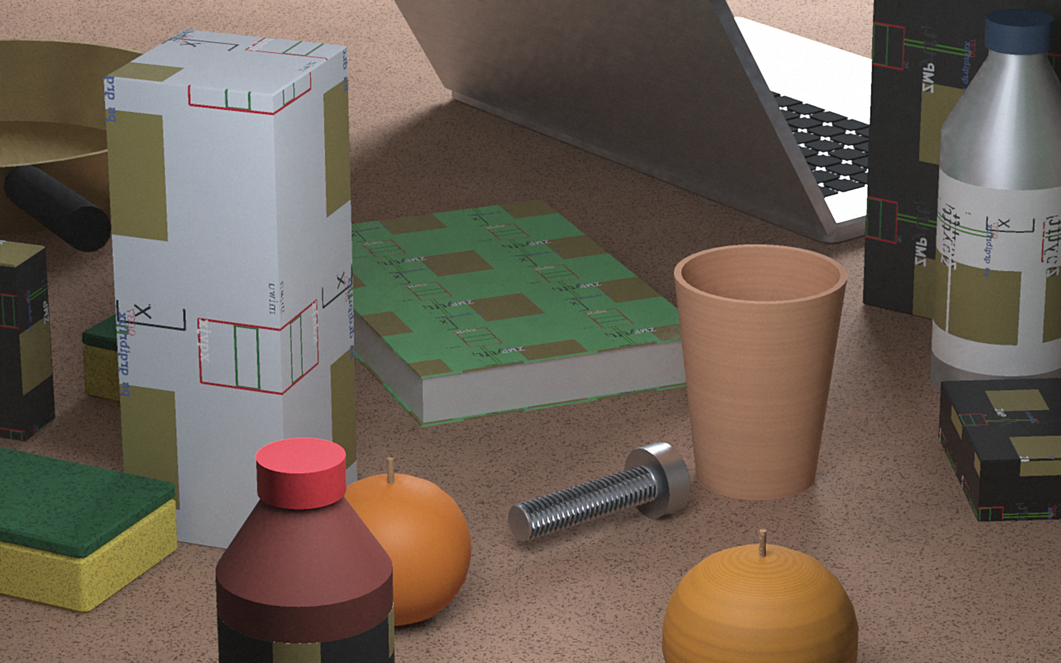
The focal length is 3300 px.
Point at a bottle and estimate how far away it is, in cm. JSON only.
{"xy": [1001, 213], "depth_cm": 146.8}
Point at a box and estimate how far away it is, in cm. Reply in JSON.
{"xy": [230, 263], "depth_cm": 131.0}
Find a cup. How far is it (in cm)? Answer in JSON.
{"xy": [758, 364], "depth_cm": 137.4}
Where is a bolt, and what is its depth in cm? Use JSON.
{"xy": [638, 486], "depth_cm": 137.2}
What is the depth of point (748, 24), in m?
2.051
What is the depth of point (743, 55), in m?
1.624
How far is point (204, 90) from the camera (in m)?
1.288
